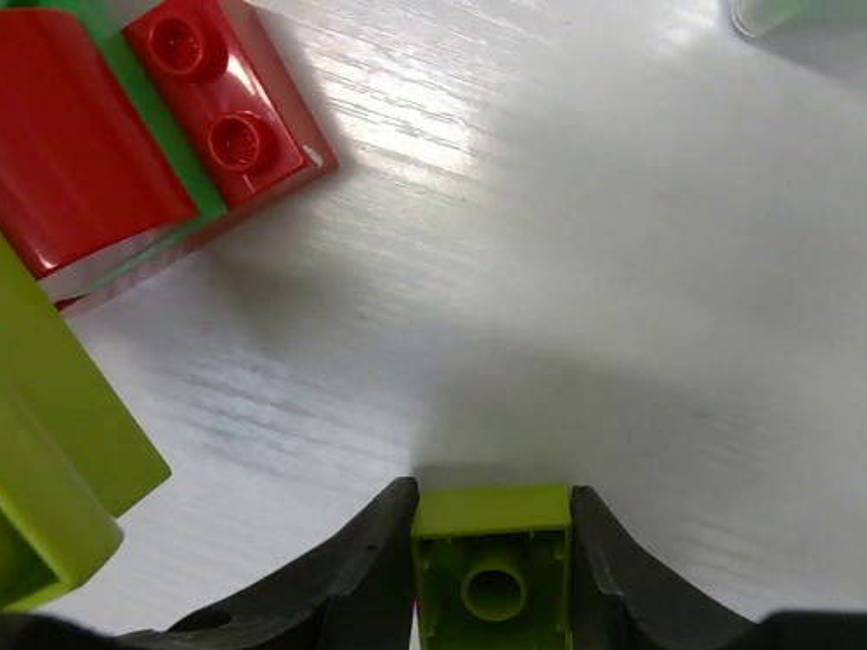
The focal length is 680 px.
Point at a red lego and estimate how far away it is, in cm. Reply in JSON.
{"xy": [212, 59], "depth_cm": 10.5}
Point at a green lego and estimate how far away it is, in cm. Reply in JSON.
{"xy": [493, 546], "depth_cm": 13.9}
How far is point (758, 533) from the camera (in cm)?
15.4
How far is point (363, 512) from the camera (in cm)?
12.2
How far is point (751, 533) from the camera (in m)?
0.154
